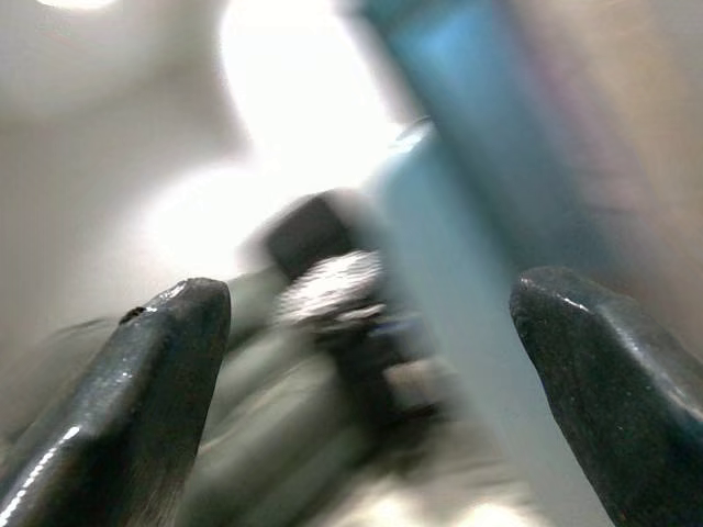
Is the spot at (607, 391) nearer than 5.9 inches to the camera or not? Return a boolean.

true

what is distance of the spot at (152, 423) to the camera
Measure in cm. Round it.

6 centimetres

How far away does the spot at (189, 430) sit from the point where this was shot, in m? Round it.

0.08 metres

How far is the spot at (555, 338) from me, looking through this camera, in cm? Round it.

8 centimetres

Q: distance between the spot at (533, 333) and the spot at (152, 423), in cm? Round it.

7 centimetres

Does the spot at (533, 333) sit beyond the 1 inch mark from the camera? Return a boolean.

true

